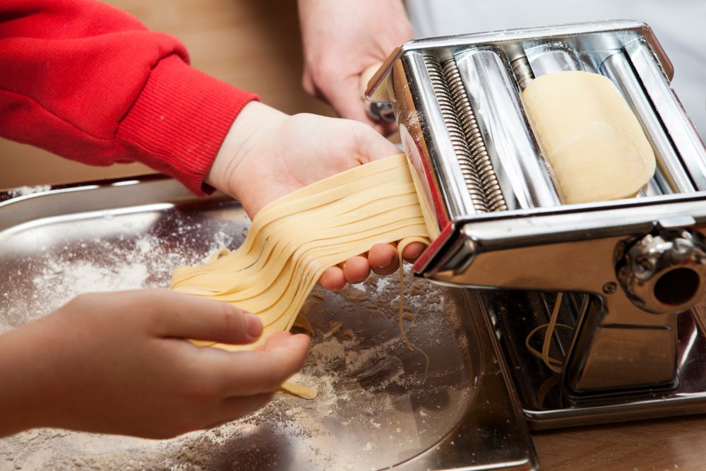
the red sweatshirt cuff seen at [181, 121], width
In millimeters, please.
70 mm

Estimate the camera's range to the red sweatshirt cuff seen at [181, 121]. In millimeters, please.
643 mm

